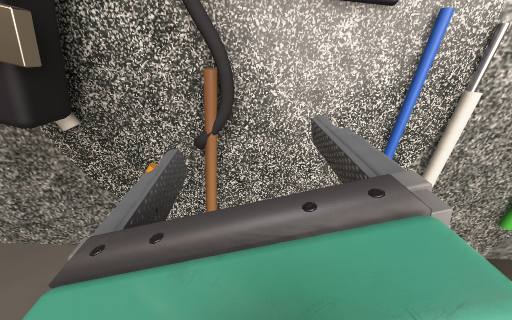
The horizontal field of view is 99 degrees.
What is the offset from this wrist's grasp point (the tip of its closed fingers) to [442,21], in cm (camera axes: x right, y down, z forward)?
(25.5, -17.2, 10.4)

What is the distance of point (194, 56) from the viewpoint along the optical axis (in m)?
0.311

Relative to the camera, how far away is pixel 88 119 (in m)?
0.346

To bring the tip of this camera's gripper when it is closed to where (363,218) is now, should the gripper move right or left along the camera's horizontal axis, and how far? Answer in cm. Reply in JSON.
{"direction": "right", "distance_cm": 3.7}

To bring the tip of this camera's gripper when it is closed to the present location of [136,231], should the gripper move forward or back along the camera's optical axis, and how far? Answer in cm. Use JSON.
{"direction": "back", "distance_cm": 10.8}

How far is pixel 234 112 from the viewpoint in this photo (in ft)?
1.143

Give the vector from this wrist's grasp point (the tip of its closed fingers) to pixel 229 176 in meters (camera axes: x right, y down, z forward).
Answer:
(-0.041, 0.042, 0.216)

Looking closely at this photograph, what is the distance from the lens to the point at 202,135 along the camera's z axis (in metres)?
0.346

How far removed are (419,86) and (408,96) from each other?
1.8 cm

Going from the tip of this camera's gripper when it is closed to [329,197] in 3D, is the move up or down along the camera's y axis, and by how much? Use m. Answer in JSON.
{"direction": "down", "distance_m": 0.024}

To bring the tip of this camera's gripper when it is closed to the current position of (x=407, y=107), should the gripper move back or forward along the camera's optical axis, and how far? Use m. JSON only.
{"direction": "forward", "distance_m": 0.155}

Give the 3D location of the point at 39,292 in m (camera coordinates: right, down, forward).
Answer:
(-1.073, 0.657, 1.083)

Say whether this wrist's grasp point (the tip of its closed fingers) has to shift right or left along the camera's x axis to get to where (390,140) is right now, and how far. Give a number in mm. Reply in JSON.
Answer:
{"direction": "right", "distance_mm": 235}

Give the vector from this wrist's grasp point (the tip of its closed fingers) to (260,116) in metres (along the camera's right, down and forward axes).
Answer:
(0.015, -0.058, 0.168)

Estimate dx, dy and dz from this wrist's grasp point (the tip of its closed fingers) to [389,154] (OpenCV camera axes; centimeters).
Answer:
(23.7, 0.2, 19.0)

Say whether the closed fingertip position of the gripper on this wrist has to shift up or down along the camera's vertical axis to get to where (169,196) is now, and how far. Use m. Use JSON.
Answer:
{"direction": "down", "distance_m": 0.037}

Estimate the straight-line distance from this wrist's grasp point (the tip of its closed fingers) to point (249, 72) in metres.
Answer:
0.181

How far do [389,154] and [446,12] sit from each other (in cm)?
20.5

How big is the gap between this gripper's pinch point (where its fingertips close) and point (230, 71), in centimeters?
16.9
